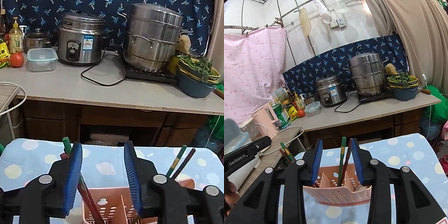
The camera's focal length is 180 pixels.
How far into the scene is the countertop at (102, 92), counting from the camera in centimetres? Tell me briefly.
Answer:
Somewhere near 70 cm.
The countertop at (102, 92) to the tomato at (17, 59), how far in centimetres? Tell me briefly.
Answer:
Around 46 cm, point to point.
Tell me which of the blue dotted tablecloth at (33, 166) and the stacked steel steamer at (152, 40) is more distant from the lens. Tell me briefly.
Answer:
My answer is the stacked steel steamer.
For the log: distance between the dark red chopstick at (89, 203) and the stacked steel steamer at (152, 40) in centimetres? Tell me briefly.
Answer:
roughly 71 cm
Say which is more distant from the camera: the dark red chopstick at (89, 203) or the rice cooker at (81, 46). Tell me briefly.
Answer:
The rice cooker.
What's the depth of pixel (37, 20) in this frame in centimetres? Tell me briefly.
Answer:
The camera is 96 cm from pixel (37, 20).
